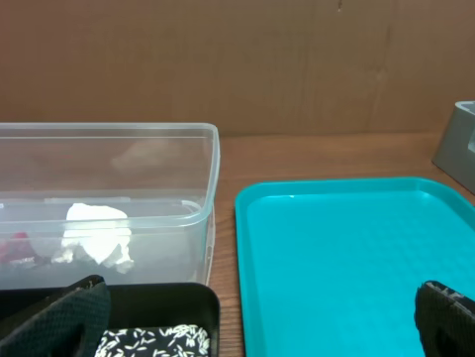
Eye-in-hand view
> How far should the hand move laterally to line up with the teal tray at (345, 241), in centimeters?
For the teal tray at (345, 241): 9.2 cm to the right.
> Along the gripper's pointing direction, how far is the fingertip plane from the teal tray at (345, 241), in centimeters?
About 22.5 cm.
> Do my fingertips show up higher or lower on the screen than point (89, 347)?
The fingertips are higher in the image.
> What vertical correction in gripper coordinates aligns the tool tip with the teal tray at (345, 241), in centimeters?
The TCP, moving up or down in the gripper's own frame to center on the teal tray at (345, 241), needs to go 15.1 cm down.
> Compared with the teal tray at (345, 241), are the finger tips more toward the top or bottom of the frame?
The finger tips are nearer the bottom of the frame than the teal tray at (345, 241).
